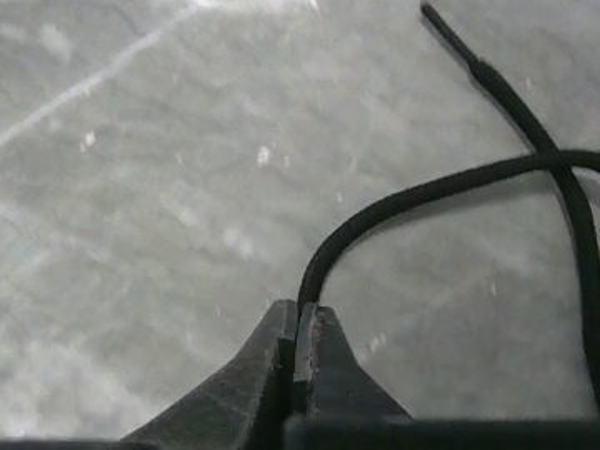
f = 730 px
is point 382,112 further away than 40 centimetres from cam -> No.
Any idea how far point 382,112 is from point 409,84? (in cm) -> 0.9
Estimate the distance that separates point 482,44 and point 94,107. (in cm) -> 8.7
Estimate how far from the lens point 409,84 is. (in cm) -> 15.9
